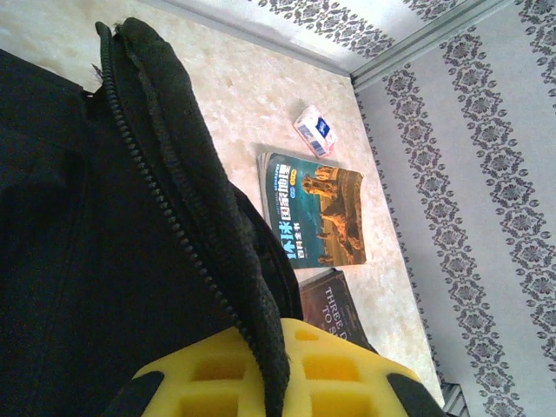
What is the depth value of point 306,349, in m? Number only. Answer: 0.073
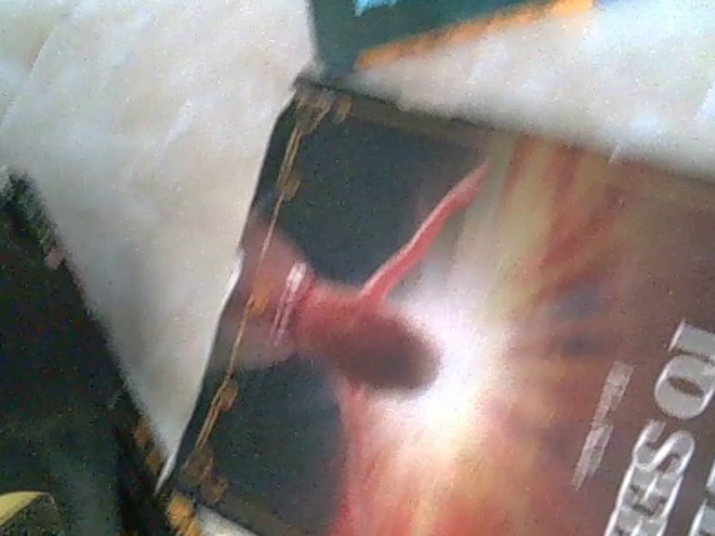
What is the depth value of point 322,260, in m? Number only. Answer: 0.225
